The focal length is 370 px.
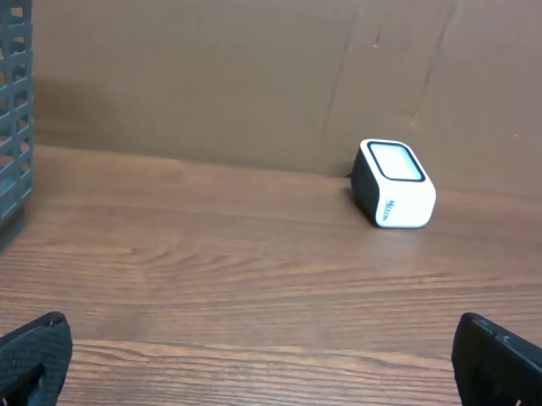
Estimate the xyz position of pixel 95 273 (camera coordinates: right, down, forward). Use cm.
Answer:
(-17.1, 6.9, 34.8)

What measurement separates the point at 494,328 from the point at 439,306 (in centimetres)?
35.1

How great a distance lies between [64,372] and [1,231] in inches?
13.06

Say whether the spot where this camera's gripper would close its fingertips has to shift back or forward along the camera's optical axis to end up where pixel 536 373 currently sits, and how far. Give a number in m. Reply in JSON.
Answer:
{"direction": "back", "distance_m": 0.030}

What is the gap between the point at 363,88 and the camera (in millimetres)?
591

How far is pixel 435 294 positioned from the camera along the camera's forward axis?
0.41 m

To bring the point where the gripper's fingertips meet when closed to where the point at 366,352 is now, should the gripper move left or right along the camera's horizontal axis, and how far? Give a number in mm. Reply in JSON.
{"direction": "right", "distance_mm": 88}

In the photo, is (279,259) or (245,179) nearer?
(279,259)

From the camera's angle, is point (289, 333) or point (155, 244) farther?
point (155, 244)

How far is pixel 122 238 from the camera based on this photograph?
40.3 centimetres

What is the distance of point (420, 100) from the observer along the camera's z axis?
0.61 meters

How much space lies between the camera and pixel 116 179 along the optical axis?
0.52 metres

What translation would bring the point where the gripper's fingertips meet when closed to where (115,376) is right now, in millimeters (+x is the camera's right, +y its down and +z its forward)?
(-108, 93, 166)

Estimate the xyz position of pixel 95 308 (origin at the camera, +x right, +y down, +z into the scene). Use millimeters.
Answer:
(-153, 92, 311)

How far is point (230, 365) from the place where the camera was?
11.28 inches

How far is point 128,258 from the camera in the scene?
374 millimetres

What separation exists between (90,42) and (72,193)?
22.9 centimetres

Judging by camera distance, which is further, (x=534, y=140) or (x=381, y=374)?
(x=534, y=140)

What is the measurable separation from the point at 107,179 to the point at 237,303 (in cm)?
29.2

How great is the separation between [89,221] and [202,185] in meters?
0.18

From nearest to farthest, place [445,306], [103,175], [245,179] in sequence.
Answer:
[445,306] < [103,175] < [245,179]

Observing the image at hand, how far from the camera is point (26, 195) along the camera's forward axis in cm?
36.8

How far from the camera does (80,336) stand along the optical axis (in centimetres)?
28.3

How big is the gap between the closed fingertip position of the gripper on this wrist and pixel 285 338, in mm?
241

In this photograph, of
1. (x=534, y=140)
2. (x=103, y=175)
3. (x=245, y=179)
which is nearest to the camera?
(x=103, y=175)

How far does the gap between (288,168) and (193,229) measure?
0.26 metres

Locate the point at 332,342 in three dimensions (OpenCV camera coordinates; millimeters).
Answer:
(54, 123, 326)
